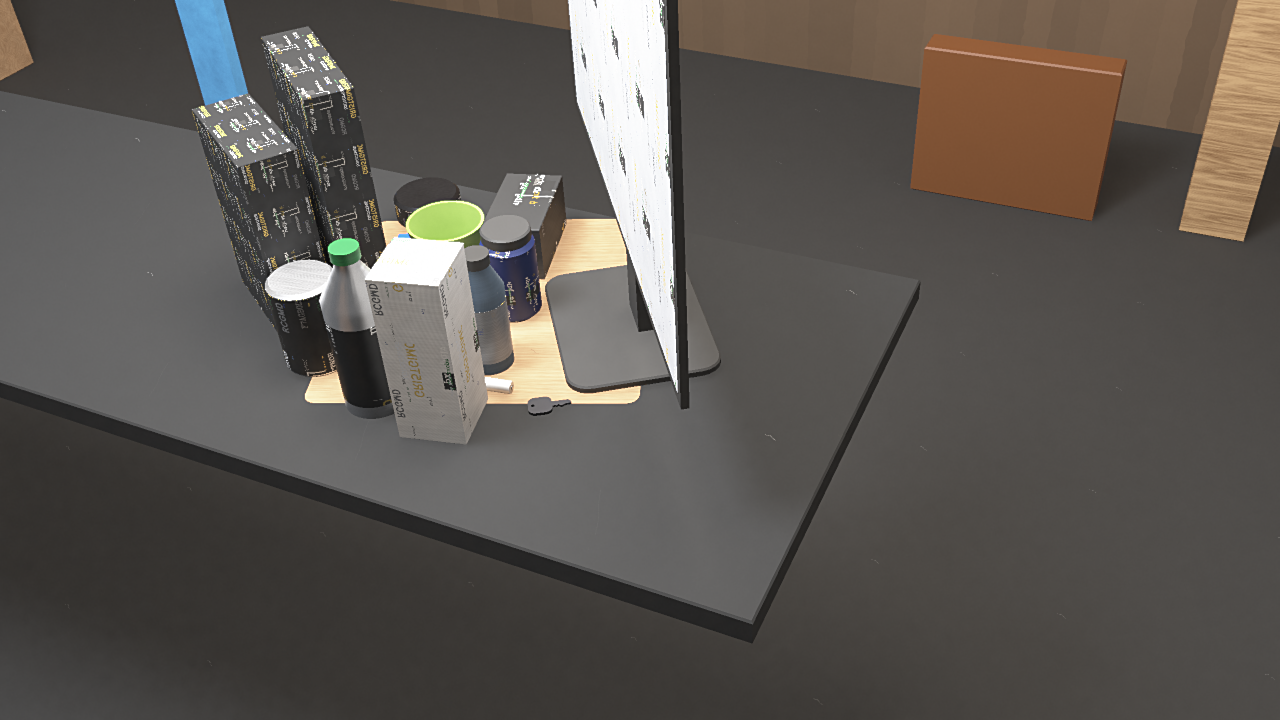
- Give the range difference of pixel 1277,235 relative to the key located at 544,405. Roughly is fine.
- 1.6 meters.
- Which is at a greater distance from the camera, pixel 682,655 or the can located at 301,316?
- Pixel 682,655.
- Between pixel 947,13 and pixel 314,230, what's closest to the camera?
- Pixel 314,230.
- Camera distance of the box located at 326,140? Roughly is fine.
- 1.3 meters.
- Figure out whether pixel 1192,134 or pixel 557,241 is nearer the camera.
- Pixel 557,241.
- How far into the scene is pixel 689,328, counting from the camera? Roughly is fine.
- 1.4 meters.
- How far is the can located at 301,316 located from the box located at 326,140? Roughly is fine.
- 0.2 meters.
